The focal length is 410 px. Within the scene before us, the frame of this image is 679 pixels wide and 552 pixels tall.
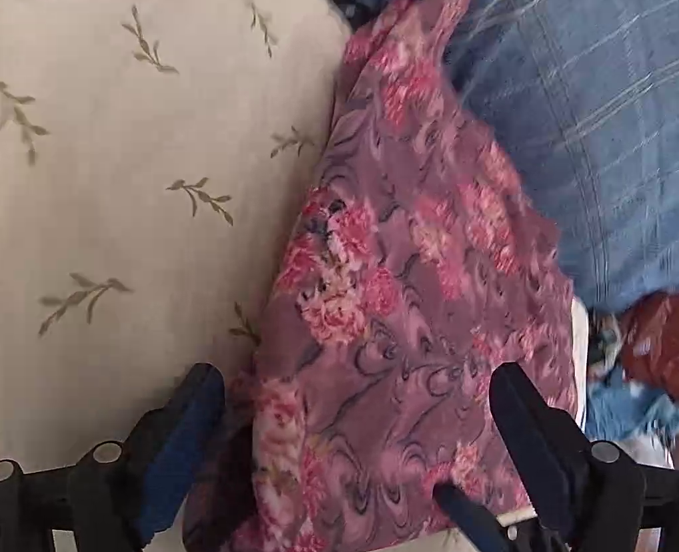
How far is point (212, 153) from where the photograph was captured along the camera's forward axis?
0.129 meters

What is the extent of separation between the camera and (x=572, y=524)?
0.194 ft

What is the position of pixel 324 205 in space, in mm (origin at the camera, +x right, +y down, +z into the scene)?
(-5, -24, 142)

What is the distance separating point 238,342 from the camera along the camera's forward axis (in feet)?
0.443

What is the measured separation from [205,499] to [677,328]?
89.2 cm

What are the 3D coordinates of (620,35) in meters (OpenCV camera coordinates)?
(0.202, -0.173, 0.209)

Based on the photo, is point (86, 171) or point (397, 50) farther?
point (397, 50)

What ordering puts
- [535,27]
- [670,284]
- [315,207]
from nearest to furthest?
1. [315,207]
2. [535,27]
3. [670,284]

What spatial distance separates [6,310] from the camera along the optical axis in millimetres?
77

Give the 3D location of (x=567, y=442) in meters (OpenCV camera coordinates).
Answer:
(0.048, 0.036, 0.074)

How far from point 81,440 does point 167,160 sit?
0.280 ft

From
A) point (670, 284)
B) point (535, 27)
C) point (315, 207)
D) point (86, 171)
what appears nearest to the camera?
point (86, 171)

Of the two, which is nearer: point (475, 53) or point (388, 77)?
point (388, 77)

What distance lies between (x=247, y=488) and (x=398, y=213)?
0.417ft

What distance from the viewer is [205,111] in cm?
12.6

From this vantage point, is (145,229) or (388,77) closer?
(145,229)

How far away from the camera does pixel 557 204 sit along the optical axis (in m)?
0.394

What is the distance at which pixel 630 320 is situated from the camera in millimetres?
693

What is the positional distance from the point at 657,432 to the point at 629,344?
266 mm

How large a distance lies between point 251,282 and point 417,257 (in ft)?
0.270

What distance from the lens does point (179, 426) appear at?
8.6cm

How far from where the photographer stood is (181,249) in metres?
0.120

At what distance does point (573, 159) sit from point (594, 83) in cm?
9.3
